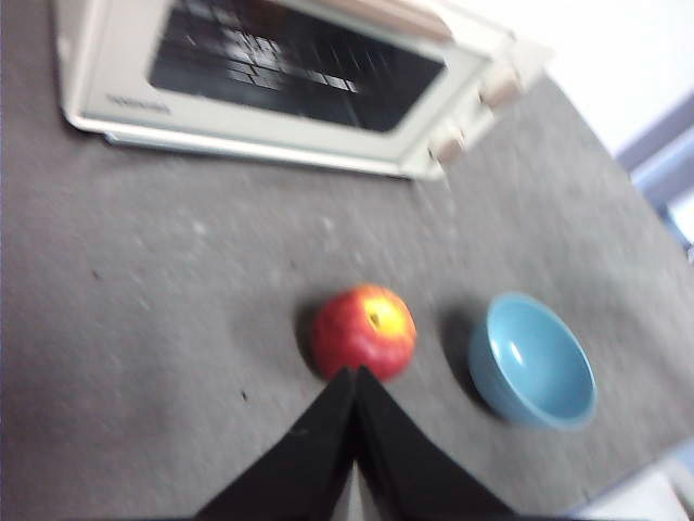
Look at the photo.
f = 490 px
Lining my fingers up with the apple takes a sideways move of 6 mm right.
Depth-wise, along the approach, the apple lies in front of the fingers by 191 mm.
